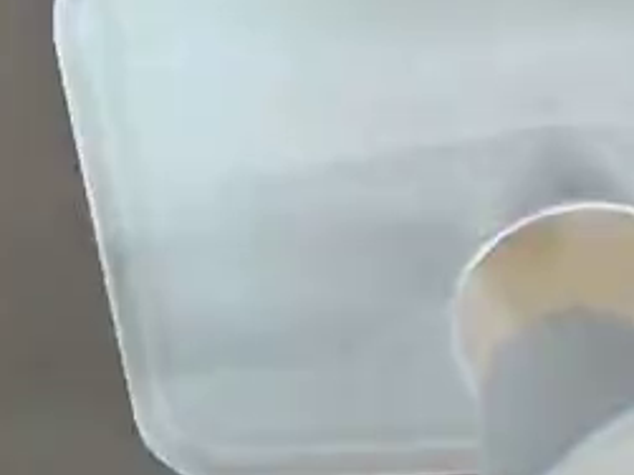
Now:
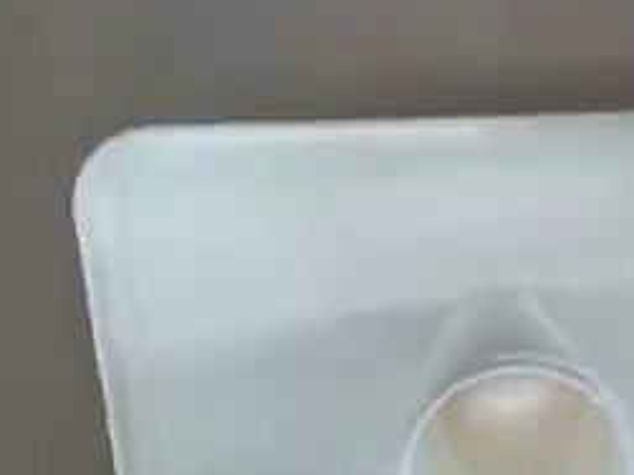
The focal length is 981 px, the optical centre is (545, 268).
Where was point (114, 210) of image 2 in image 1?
[105, 32]
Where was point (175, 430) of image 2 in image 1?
[183, 288]
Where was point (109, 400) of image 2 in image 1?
[109, 252]
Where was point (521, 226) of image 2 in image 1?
[581, 61]
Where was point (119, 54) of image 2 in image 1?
out of view
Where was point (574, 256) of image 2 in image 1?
out of view
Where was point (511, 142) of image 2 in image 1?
out of view
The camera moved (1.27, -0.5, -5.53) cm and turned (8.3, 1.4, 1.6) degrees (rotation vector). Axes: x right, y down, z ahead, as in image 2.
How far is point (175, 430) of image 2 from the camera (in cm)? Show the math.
Match in image 1: (183, 288)
Lens distortion: small
Corrected for the turn = (183, 288) rotated by (-8.3, -1.4, -1.6) degrees = (153, 443)
Parallax in x = 153 - 175 = -22 px
Pixels from centre = 153 - 545 = -392 px
Depth = (focal length * move right - pixels from centre * move ahead) / parallax = (981 * 1.27 - (-392) * (-5.53)) / (-22) = (1245.87 - 2167.76) / (-22) = -921.89 / (-22) = 41.9 cm
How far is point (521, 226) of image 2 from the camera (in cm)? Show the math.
Match in image 1: (581, 61)
Lens distortion: small
Corrected for the turn = (581, 61) rotated by (-8.3, -1.4, -1.6) degrees = (553, 206)
Parallax in x = 553 - 521 = 32 px
Pixels from centre = 553 - 545 = 8 px
Depth = (focal length * move right - pixels from centre * move ahead) / parallax = (981 * 1.27 - 8 * (-5.53)) / 32 = (1245.87 - (-44.24)) / 32 = 1290.11 / 32 = 40.3 cm
